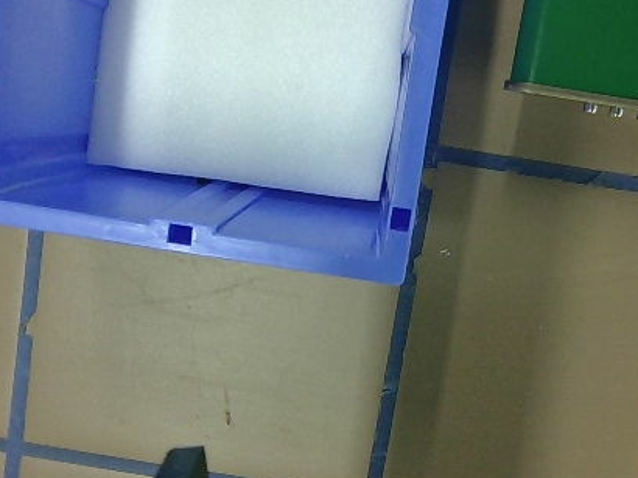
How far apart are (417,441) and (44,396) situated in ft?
0.81

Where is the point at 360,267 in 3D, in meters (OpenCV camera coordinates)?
(0.018, 0.012, 0.309)

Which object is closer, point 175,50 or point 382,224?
point 382,224

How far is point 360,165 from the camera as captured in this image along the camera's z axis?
40.5cm

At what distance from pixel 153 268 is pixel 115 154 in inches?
3.31

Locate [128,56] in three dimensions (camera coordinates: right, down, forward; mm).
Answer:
(-106, -102, 406)

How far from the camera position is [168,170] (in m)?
0.41

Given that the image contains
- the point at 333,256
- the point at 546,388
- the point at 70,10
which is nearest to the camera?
the point at 333,256

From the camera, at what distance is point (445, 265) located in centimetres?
44.6

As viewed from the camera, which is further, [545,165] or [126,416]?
[126,416]

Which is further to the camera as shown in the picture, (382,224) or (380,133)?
(380,133)

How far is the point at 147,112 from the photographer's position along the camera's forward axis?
411 mm

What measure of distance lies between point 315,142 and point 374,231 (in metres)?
0.07

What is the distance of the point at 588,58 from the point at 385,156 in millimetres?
120

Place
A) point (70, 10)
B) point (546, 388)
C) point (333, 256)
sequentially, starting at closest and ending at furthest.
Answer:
point (333, 256), point (70, 10), point (546, 388)

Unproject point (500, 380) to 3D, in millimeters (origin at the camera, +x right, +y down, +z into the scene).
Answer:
(115, 90, 457)

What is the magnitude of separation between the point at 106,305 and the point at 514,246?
261mm

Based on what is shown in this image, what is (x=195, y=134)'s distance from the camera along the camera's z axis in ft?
1.35

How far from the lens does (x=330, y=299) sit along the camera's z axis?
1.502 feet

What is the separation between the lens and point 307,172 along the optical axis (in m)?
0.41

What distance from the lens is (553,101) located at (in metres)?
0.42

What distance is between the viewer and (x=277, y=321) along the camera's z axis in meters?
0.46

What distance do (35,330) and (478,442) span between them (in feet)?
0.97
